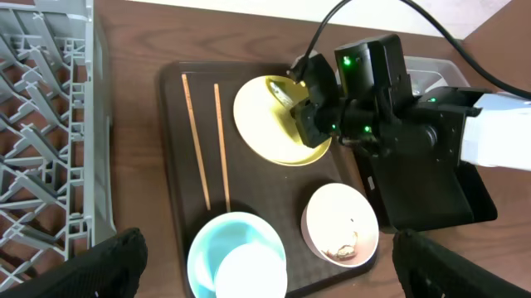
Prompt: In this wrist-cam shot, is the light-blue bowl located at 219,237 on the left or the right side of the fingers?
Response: left

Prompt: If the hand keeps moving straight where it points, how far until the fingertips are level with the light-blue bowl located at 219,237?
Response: about 0.178 meters

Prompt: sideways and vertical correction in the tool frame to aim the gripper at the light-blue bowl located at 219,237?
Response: left: 0.058 meters, then down: 0.171 meters

